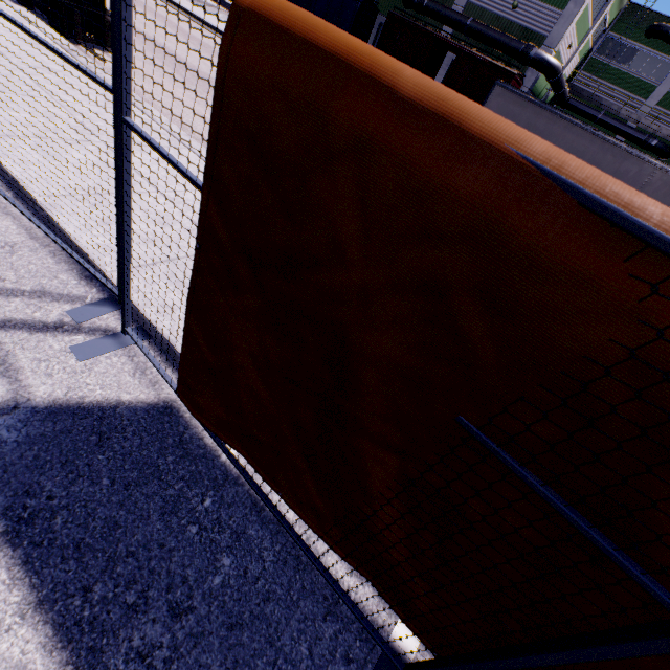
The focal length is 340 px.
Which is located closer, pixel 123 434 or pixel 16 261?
pixel 123 434

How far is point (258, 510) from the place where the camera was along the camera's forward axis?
216 cm

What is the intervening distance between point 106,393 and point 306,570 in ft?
5.76

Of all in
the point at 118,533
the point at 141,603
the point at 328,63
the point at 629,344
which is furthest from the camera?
the point at 118,533

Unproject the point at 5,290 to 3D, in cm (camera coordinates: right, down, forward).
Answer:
(-251, -34, 255)

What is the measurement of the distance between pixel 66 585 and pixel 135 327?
176 centimetres

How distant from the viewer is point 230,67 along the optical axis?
1025 mm

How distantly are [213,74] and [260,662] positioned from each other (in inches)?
558

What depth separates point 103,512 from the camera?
185 centimetres

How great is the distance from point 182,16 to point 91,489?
2487cm

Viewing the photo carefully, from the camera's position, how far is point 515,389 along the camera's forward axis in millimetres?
941

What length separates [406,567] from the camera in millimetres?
1550

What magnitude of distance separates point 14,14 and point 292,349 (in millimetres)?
10430

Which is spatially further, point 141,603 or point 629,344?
point 141,603

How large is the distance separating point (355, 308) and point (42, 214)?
145 inches

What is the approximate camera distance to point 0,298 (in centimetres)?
249

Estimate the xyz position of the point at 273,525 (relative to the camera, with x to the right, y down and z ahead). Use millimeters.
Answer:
(-390, 1209, 2131)

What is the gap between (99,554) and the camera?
1722 millimetres

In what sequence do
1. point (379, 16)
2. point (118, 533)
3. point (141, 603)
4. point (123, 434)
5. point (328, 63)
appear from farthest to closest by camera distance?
point (379, 16) > point (123, 434) > point (118, 533) > point (141, 603) > point (328, 63)

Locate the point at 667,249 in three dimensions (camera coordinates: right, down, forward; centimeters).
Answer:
(66, -17, 67)

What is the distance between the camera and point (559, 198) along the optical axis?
2.42 ft

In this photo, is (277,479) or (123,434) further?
(123,434)

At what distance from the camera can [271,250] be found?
48.3 inches
